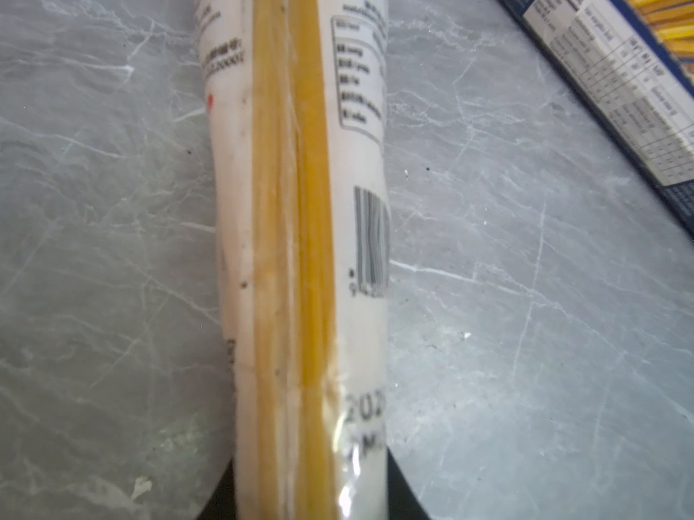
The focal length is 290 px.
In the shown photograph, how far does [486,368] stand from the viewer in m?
0.131

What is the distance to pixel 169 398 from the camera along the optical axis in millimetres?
103

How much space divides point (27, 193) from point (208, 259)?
0.240 feet

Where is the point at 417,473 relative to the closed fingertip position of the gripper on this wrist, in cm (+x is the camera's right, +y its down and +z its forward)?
(3.9, 2.9, 2.6)

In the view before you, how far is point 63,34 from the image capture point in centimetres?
10.6

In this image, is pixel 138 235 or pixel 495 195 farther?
pixel 495 195

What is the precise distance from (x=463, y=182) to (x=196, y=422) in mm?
144

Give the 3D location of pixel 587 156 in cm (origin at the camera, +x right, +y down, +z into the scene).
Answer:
(11.3, -4.6, 15.3)

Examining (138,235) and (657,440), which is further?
(657,440)

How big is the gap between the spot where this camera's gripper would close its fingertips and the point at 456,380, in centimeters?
6.5

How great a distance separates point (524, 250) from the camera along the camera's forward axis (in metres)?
0.140

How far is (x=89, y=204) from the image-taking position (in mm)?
103

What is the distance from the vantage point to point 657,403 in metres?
0.146

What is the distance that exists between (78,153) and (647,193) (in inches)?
10.03

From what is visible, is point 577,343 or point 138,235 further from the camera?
point 577,343

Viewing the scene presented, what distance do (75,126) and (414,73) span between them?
0.482ft

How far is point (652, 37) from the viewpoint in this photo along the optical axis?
127 millimetres

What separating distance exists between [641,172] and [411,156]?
0.115 meters

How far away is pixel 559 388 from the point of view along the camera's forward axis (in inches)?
5.39

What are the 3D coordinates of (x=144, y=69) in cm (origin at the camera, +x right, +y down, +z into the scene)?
(-8.6, -7.5, 11.2)

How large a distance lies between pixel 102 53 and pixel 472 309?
18.6 centimetres

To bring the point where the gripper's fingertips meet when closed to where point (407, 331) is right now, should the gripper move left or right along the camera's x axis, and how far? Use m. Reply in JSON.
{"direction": "right", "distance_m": 0.037}

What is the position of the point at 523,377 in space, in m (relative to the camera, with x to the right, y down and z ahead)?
(0.073, 0.046, 0.134)

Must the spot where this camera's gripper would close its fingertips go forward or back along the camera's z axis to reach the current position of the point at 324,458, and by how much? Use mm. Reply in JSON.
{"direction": "back", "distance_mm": 44}

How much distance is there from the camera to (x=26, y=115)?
0.100 meters
